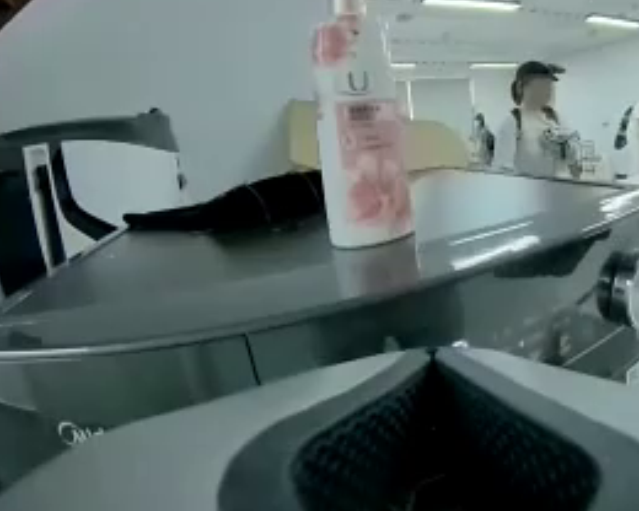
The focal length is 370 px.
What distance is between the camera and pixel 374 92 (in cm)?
26.8

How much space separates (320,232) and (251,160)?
1.237 meters

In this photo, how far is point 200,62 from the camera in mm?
1353

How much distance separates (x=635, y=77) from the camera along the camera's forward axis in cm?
385.6

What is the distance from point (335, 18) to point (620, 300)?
1.051 feet

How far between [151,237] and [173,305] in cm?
26.7

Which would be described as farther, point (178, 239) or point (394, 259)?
point (178, 239)

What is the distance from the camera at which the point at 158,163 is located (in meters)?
1.050

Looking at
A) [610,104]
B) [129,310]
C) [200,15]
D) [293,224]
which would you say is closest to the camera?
[129,310]

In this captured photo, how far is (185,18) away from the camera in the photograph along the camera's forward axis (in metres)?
1.284

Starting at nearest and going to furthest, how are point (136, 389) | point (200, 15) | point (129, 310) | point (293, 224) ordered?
point (136, 389), point (129, 310), point (293, 224), point (200, 15)

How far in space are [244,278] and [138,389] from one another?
0.321ft

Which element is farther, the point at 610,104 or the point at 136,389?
the point at 610,104

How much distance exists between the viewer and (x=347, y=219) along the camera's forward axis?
299 millimetres

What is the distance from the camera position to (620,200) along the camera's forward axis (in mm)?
267

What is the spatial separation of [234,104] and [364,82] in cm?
131.4

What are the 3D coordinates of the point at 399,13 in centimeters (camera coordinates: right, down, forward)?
(77.1, -264.6, 343.0)

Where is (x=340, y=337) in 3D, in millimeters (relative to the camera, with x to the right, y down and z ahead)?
(11, 45, 206)

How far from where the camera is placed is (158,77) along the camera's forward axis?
1338 mm

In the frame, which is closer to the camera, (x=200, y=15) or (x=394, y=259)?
(x=394, y=259)

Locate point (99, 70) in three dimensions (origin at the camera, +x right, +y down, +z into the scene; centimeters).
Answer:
(-88.3, -65.6, 127.9)

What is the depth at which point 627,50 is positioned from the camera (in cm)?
383.1
